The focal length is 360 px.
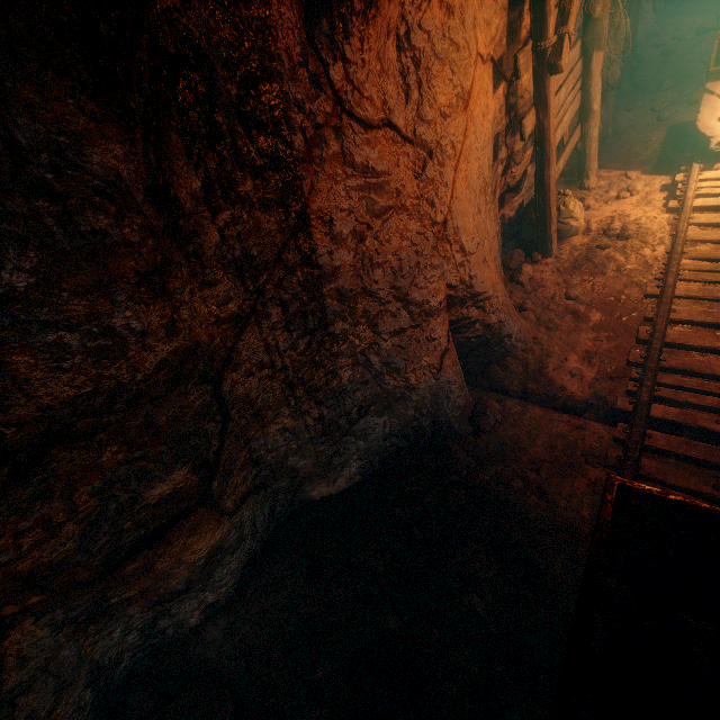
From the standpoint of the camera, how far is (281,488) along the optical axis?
142 inches

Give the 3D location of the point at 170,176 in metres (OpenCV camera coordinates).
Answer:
(-0.94, -0.91, 1.78)

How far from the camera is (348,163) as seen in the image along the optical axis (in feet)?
9.00

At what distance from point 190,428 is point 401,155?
2793 millimetres

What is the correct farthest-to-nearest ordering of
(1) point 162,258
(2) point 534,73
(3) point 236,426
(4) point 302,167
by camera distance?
(2) point 534,73
(3) point 236,426
(4) point 302,167
(1) point 162,258

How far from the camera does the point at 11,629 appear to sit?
6.55ft

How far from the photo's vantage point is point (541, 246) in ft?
20.0

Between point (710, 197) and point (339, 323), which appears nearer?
point (339, 323)

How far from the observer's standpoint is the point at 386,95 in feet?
9.41

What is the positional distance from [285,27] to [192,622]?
434 centimetres

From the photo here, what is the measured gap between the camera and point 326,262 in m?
2.87

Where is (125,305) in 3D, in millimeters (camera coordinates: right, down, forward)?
(-1089, -253, 1671)

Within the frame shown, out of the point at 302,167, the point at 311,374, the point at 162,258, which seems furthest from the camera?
the point at 311,374

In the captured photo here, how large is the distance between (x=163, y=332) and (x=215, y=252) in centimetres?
60

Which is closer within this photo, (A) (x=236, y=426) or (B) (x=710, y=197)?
(A) (x=236, y=426)

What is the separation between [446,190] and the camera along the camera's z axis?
3.70 metres

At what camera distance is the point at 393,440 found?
13.7 feet

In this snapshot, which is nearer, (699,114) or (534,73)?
(534,73)

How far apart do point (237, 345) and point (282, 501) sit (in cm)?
196

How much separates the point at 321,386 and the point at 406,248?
160cm

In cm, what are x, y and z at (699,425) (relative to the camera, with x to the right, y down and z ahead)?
(341, 66, 362)

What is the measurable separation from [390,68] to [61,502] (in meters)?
3.70

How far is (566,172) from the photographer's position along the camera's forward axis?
7625 mm
